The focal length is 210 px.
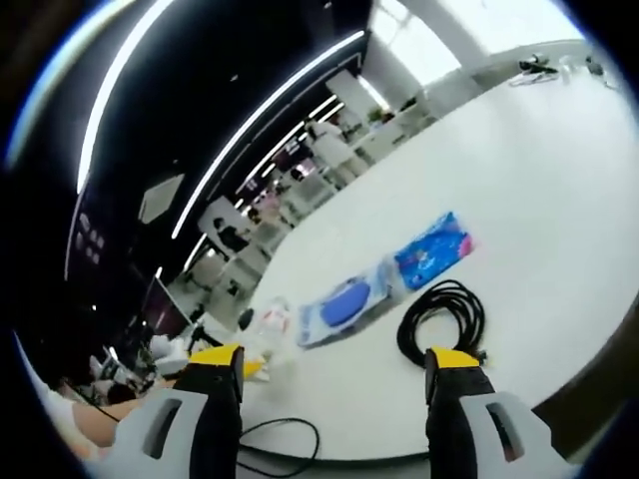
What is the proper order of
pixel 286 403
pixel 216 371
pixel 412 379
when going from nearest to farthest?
pixel 216 371 < pixel 412 379 < pixel 286 403

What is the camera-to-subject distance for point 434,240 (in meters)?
0.31

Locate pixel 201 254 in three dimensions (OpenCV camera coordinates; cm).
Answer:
(-324.0, 12.4, 459.3)

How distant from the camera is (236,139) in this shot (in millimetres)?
3381

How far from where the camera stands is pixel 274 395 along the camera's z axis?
0.32 m

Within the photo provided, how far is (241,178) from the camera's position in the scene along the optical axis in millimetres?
4828

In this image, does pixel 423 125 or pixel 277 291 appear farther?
pixel 423 125

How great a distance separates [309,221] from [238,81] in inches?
123.43

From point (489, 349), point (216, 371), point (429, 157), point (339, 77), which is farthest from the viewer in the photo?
point (339, 77)

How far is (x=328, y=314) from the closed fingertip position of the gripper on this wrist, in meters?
0.26

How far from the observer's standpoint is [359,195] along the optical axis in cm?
85.8

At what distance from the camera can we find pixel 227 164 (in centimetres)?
457.9

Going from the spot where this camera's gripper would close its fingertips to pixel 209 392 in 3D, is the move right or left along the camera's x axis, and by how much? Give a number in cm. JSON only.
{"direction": "left", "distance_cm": 5.8}

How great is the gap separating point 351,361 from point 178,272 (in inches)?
217.64

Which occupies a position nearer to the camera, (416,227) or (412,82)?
(416,227)

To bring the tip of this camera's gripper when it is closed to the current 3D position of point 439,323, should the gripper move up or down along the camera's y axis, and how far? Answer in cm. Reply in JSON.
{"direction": "down", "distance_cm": 3.4}

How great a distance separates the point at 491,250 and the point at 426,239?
0.371 feet

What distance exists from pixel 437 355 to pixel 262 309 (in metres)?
0.70

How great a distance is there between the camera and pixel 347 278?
0.45 meters

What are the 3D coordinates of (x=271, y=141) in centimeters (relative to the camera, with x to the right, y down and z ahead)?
(-151.8, -278.4, 474.0)

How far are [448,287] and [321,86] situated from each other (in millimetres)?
6131

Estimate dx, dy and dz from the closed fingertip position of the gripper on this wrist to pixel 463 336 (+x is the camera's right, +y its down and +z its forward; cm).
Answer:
(12.3, 3.2, 4.2)

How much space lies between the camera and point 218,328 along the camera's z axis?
184.5cm

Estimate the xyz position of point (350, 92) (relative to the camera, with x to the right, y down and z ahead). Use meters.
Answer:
(0.553, -4.281, 4.546)

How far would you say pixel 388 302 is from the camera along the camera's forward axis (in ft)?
1.03

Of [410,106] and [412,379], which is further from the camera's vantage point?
[410,106]

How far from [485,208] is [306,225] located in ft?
3.29
